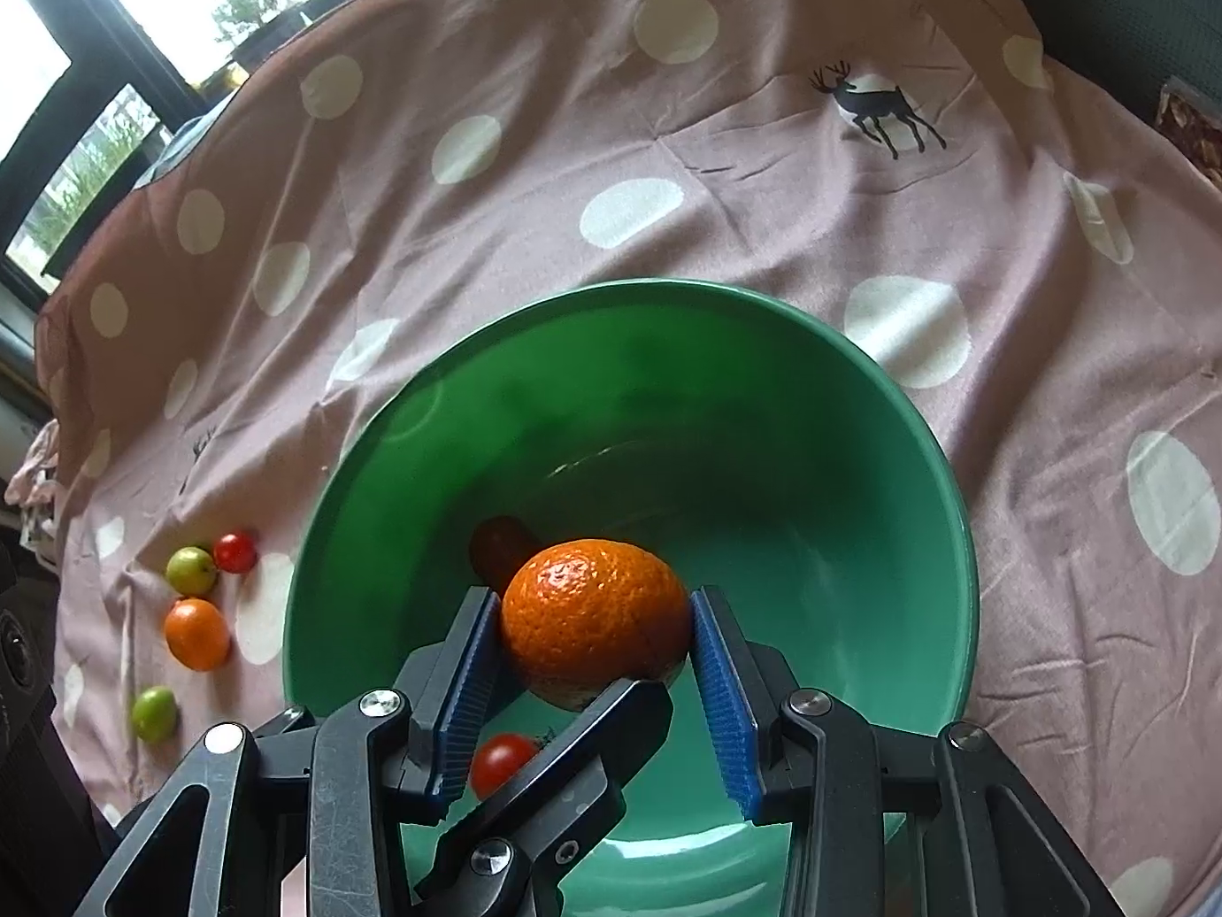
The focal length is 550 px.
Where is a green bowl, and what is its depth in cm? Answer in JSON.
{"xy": [912, 473], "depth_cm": 11.9}
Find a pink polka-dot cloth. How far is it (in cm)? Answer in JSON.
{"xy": [691, 164], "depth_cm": 31.5}
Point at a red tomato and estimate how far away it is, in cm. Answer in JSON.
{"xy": [235, 550], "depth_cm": 28.4}
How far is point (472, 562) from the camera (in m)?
0.218
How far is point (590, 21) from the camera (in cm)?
34.2
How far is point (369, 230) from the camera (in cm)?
38.5
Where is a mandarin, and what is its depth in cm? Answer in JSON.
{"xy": [594, 615], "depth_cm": 10.1}
